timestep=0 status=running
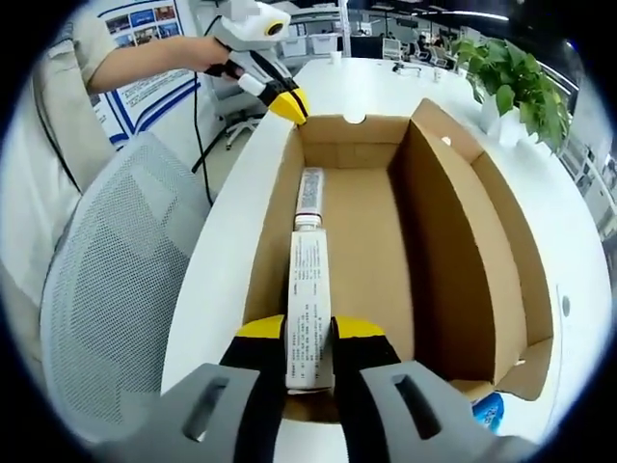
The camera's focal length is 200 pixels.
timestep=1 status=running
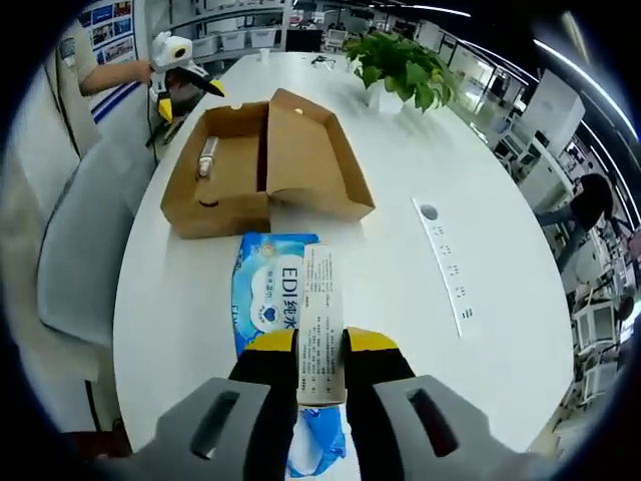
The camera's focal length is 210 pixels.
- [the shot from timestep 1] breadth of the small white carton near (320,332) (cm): 2.5
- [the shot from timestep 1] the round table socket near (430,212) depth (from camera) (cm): 38.5
